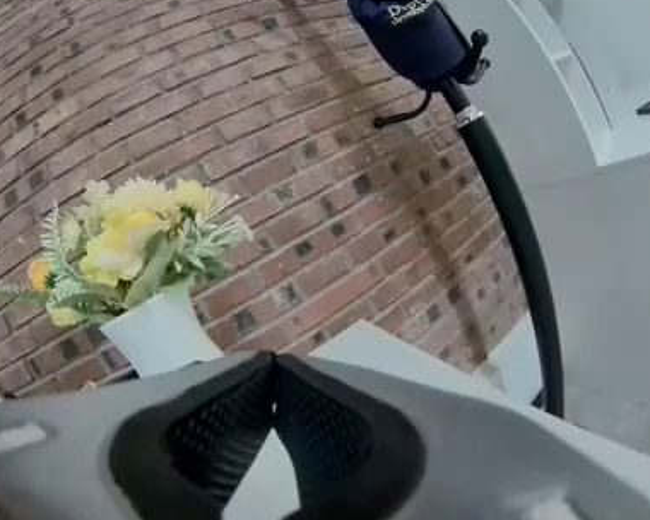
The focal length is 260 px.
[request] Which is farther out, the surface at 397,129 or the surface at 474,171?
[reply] Farther: the surface at 474,171
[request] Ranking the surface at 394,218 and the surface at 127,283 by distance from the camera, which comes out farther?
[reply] Farther: the surface at 394,218
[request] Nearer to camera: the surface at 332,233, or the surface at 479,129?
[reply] That's the surface at 479,129.
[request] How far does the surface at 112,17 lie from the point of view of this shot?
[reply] Close to 345 mm.
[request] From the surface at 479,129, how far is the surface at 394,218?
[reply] 276 mm or so.
